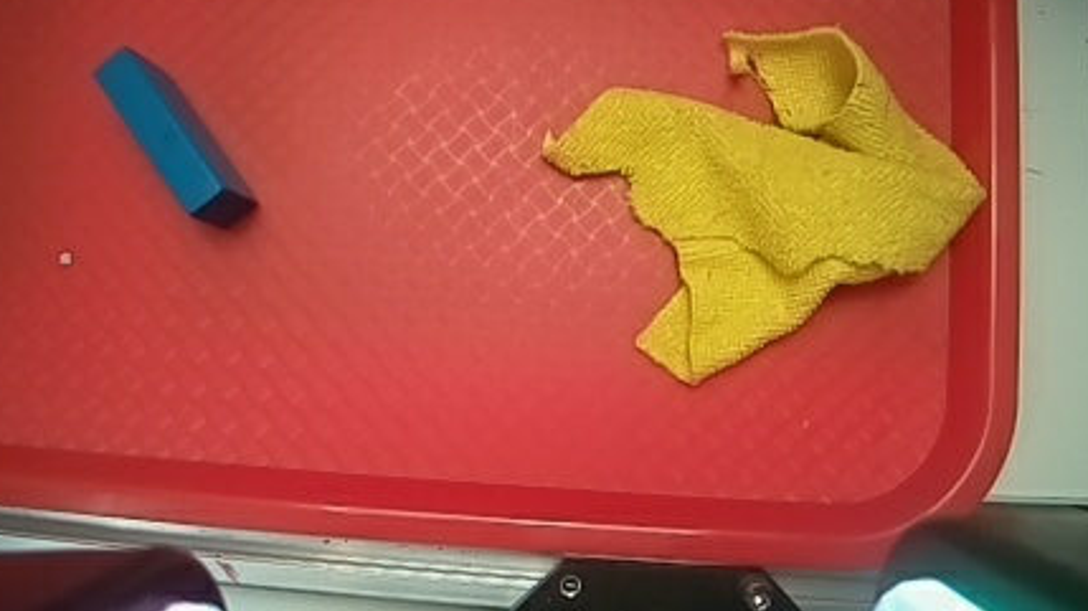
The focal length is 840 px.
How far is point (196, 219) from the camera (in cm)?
28.9
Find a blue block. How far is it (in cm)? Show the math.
Pixel: (176, 138)
Opposite edges: (112, 53), (235, 224)
Span in pixels = sqrt((235 - 112)**2 + (224 - 53)**2) = 211 px
True span ~ 6.7 cm
Depth = focal length * true span / span in pixels = 840 * 6.7 / 211 = 26.7 cm
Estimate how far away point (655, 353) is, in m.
0.277
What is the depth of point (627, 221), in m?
0.284
